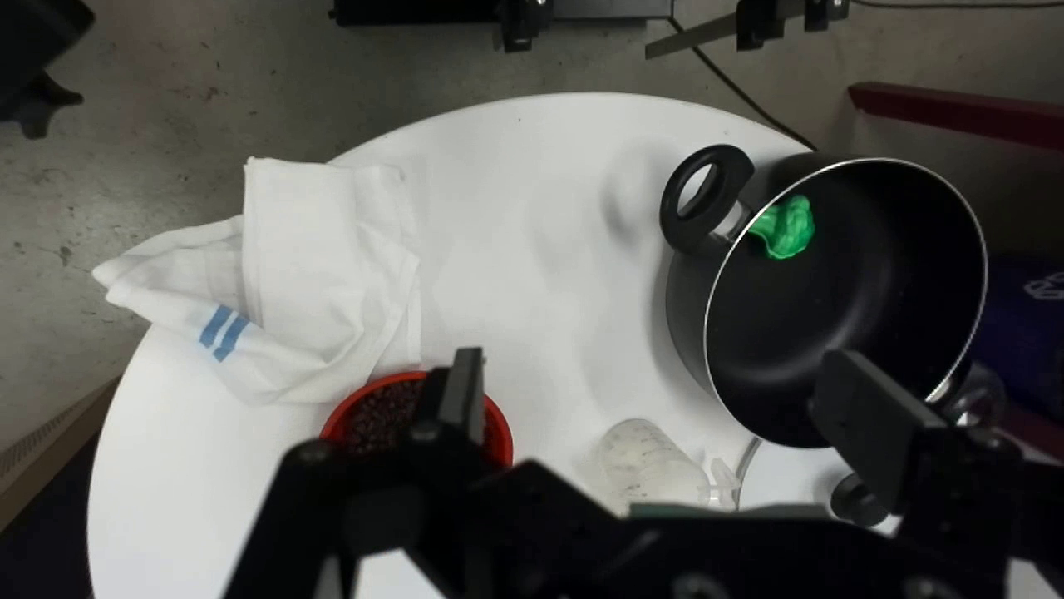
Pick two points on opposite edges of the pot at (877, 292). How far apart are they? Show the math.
Physical span: about 26.3 cm
Edges: (667, 289), (980, 312)
Apparent span = sqrt((980 - 667)^2 + (312 - 289)^2) = 314 px
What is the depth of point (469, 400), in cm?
12.9
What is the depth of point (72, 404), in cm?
145.1
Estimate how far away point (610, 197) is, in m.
0.545
